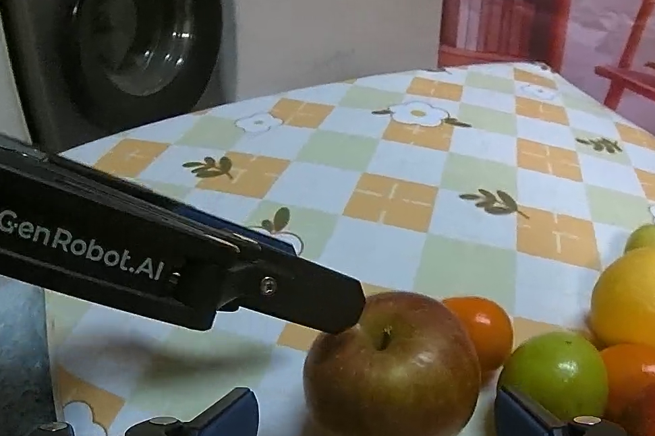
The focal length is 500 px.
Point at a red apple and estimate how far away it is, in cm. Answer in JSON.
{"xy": [393, 385], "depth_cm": 16.0}
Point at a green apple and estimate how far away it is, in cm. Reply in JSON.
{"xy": [558, 370], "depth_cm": 18.7}
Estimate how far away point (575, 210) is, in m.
0.356
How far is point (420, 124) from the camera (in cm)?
44.8
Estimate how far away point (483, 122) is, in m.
0.461
